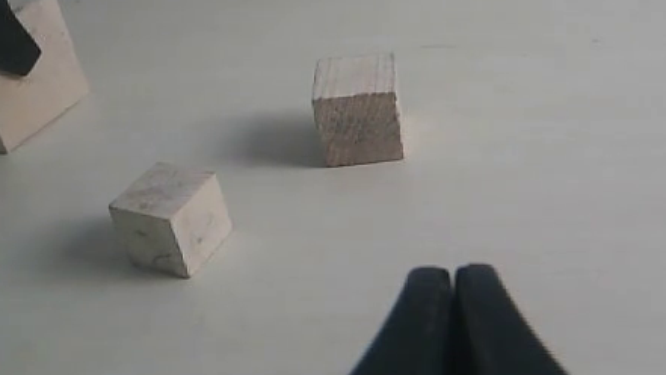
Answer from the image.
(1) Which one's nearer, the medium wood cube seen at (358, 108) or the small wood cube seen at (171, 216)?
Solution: The small wood cube
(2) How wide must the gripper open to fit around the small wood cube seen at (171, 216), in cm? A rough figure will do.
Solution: 6 cm
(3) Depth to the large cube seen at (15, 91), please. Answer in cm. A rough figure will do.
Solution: 50 cm
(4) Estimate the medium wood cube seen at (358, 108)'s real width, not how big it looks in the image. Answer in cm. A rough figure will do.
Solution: 5 cm
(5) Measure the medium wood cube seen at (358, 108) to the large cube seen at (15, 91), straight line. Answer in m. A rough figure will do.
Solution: 0.24 m
